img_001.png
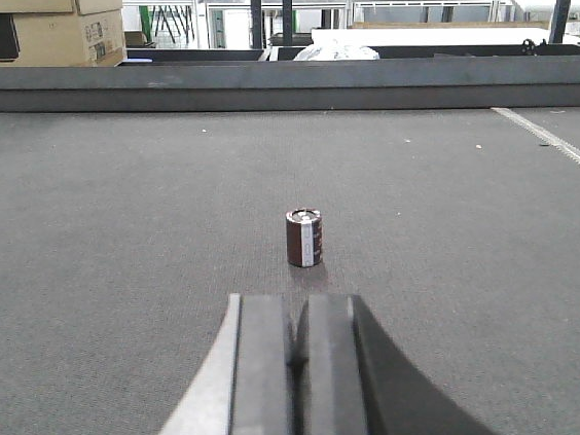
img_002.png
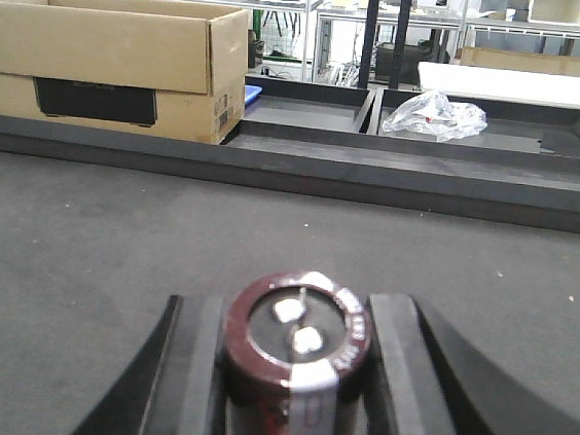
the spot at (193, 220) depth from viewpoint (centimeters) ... 83.3
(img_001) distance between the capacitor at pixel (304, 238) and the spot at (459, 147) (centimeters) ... 37.2
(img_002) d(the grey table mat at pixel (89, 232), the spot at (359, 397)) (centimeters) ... 75.4
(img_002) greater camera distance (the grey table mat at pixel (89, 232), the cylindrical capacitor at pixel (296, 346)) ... grey table mat
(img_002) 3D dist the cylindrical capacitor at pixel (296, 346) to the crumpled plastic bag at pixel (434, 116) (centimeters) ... 156.7
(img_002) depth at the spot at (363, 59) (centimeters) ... 183.1
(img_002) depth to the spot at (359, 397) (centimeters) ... 10.1
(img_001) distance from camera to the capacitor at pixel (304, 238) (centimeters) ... 41.0
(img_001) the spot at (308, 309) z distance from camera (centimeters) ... 10.7
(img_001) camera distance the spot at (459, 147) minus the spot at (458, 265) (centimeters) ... 26.8
